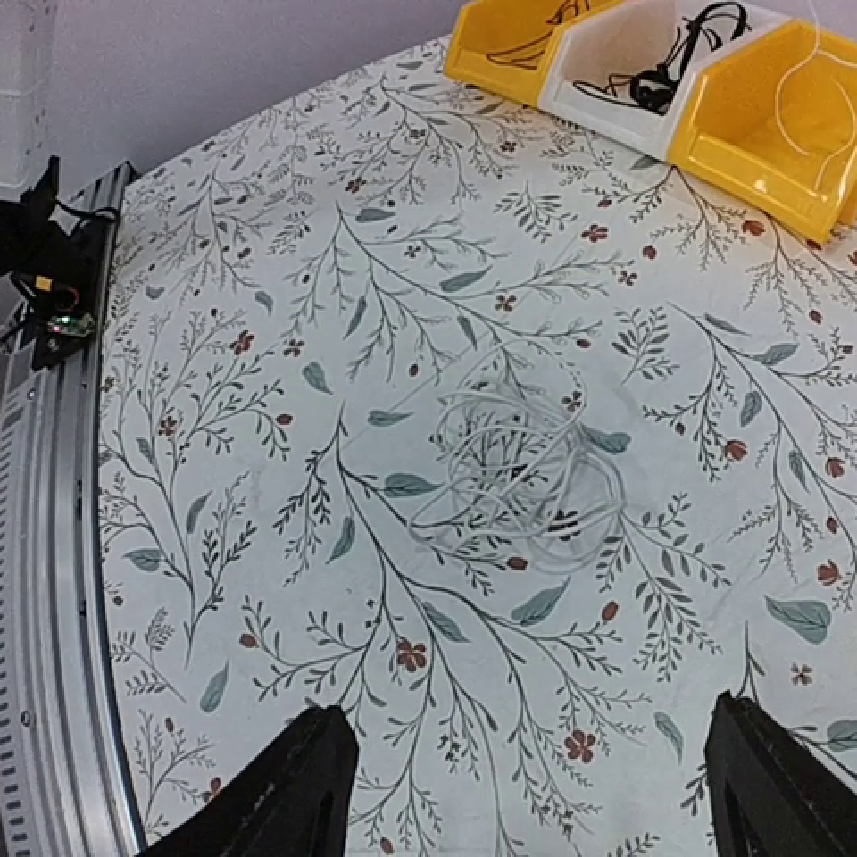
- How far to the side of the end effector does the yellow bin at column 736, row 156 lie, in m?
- Right by 0.137 m.
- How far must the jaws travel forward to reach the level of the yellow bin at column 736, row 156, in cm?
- ~31.8 cm.
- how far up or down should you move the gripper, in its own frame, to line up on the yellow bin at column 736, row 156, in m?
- Up by 0.095 m.
